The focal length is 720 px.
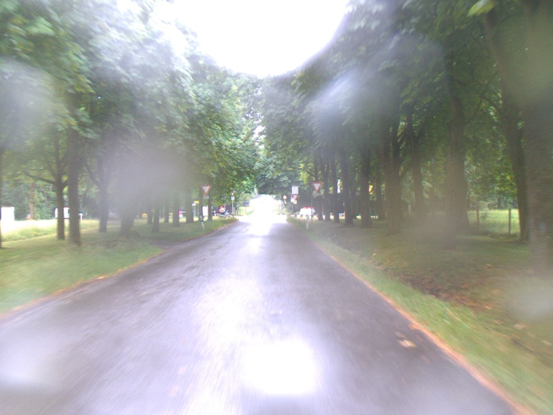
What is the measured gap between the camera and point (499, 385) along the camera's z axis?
636cm

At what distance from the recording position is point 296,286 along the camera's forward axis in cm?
1374

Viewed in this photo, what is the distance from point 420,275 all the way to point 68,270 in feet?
29.6

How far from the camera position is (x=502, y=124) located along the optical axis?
32161 mm

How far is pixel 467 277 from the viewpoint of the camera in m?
17.3

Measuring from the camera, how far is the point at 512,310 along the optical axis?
40.6ft

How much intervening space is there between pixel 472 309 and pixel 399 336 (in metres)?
5.03

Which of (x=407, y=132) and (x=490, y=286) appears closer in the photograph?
(x=490, y=286)

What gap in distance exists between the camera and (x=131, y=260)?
20.6m

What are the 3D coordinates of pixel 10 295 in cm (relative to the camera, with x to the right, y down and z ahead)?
(-436, 138, 1187)

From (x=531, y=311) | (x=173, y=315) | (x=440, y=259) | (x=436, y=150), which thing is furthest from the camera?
(x=436, y=150)

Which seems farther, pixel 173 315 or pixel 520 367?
pixel 173 315

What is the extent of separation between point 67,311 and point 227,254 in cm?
1155

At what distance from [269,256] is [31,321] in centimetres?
1216

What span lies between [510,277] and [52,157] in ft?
94.5

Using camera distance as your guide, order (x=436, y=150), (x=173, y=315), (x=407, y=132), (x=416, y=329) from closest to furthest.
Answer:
1. (x=416, y=329)
2. (x=173, y=315)
3. (x=436, y=150)
4. (x=407, y=132)

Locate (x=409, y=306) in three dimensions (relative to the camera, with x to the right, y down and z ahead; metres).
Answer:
(2.00, 1.42, 10.90)

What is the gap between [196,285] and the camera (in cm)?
1392

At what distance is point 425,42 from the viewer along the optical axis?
848 inches

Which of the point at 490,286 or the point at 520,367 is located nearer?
the point at 520,367

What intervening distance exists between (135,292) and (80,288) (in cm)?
227

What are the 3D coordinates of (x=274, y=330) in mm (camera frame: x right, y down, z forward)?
(-20, 1392, 8597)

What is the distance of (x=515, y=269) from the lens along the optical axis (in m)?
17.2
